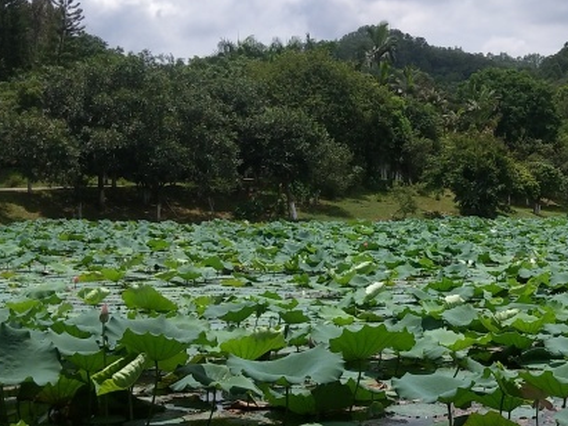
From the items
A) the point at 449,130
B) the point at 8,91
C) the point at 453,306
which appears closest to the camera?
the point at 453,306

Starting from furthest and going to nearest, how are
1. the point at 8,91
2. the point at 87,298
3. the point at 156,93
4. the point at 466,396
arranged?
the point at 8,91 > the point at 156,93 > the point at 87,298 > the point at 466,396

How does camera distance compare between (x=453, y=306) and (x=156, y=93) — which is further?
(x=156, y=93)

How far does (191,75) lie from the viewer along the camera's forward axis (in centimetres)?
3312

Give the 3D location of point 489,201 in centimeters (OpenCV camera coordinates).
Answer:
(738, -43, 3097)

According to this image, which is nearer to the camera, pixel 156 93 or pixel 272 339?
pixel 272 339

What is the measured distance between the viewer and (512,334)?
4.08 meters

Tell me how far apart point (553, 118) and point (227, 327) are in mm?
48411

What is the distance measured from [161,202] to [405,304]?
27581mm

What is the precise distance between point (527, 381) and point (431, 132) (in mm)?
42697

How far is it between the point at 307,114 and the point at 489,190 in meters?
8.53

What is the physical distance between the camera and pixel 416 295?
6.46 metres

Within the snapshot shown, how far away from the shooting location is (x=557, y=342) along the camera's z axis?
388 cm

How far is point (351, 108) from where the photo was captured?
38.3 metres

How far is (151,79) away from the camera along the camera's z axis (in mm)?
30928

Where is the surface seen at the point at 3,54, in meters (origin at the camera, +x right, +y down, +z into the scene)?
(-14.59, -8.34, 50.31)

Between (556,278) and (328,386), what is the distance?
3971 mm

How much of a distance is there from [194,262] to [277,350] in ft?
20.7

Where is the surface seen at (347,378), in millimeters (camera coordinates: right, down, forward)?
(285, 729, 3876)

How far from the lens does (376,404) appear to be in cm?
384

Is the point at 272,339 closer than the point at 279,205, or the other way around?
the point at 272,339

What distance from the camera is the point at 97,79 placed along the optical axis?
99.9 feet

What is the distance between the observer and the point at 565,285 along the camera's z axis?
6.88 metres
